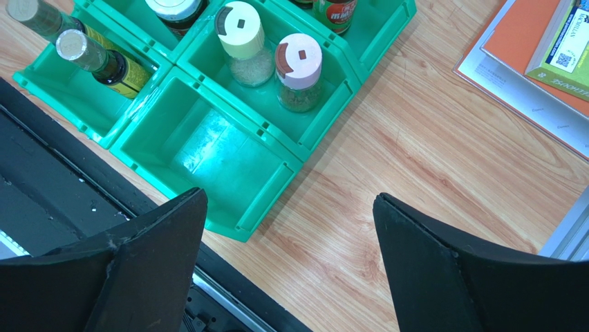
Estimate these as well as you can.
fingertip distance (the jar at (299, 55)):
190 mm
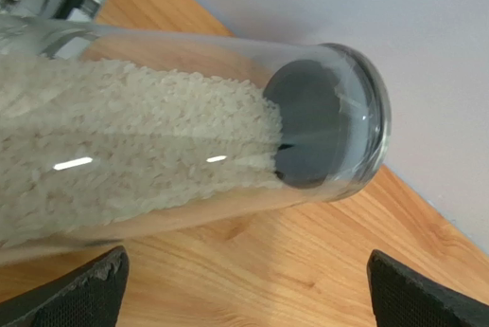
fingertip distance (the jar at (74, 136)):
69 mm
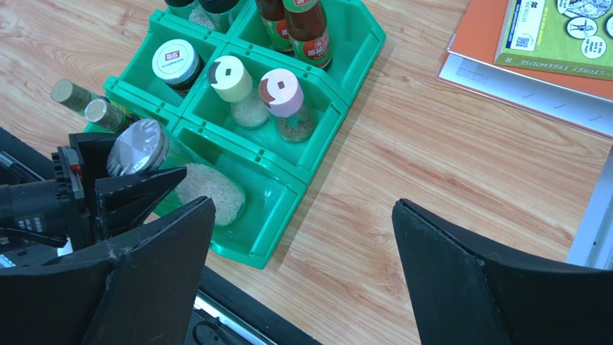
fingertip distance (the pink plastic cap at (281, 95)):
227 mm
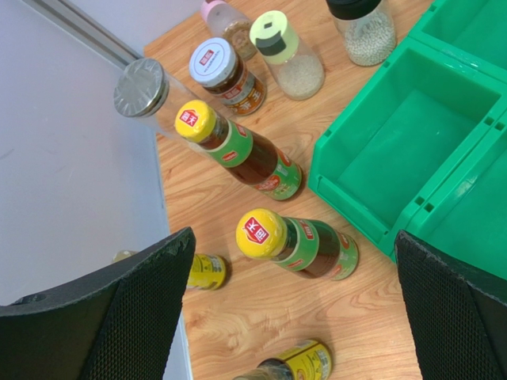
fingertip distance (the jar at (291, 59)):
304 mm
